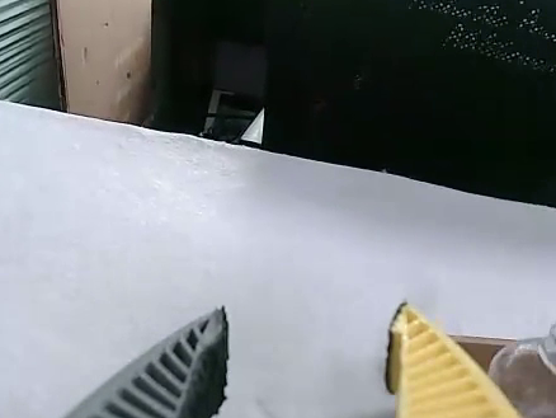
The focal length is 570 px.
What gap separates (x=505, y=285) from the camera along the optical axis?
366mm

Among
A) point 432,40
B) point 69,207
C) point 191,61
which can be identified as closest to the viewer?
point 69,207

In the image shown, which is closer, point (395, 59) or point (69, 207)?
point (69, 207)

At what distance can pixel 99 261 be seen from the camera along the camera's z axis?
1.088 ft

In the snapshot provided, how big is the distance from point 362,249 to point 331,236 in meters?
0.022

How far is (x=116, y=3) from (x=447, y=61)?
0.841 meters

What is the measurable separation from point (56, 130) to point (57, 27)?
0.659 meters

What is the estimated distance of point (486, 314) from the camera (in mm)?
341

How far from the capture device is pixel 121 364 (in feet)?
0.905

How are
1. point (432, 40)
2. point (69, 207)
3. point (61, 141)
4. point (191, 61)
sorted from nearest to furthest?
point (69, 207), point (61, 141), point (432, 40), point (191, 61)

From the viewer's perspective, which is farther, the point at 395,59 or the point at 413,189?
the point at 395,59

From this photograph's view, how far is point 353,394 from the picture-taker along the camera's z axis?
281mm

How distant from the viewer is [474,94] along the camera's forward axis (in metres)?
0.570

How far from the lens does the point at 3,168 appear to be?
0.393m

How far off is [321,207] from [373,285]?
8.1 centimetres

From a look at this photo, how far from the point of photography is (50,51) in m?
1.021

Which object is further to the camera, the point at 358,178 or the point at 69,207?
the point at 358,178

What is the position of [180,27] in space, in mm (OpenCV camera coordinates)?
(-273, -510, 1603)

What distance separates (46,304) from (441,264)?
9.41 inches

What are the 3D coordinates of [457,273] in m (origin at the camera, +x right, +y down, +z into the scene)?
(0.115, 0.041, 0.368)

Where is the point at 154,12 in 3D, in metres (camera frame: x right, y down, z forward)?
(-0.301, -0.479, 1.388)

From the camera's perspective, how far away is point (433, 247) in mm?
388

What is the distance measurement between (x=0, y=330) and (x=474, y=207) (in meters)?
0.331
